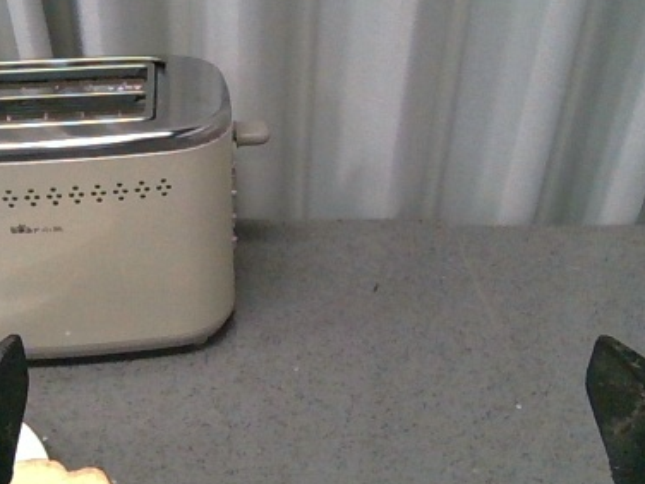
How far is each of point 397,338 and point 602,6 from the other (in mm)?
337

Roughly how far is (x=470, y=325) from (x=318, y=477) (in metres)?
0.191

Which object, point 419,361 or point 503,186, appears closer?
point 419,361

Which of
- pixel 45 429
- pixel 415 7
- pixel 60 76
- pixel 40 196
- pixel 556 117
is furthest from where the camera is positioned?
pixel 556 117

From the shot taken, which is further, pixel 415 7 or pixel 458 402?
pixel 415 7

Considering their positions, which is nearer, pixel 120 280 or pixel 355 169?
pixel 120 280

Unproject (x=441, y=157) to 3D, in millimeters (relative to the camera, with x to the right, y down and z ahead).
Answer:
(116, -85, 689)

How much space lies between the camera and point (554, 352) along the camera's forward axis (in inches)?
21.04

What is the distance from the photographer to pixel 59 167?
0.392 m

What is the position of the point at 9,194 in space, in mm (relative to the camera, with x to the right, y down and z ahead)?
(-190, -28, 395)

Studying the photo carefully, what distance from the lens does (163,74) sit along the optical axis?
48.7cm

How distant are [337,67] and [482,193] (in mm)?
196

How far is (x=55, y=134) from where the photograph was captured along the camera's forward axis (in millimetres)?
393

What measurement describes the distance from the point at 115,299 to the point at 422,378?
222 millimetres

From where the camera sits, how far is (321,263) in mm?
615

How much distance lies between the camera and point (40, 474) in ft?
1.213

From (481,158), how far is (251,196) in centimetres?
22.8

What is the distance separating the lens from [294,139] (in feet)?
2.206

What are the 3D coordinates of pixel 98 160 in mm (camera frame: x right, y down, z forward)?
(-134, -49, 395)

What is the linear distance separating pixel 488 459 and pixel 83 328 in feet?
0.910

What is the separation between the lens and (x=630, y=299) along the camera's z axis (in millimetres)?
597

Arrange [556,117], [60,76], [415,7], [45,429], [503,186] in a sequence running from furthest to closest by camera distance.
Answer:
[503,186] > [556,117] > [415,7] > [60,76] > [45,429]

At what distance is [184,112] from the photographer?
42.5 centimetres
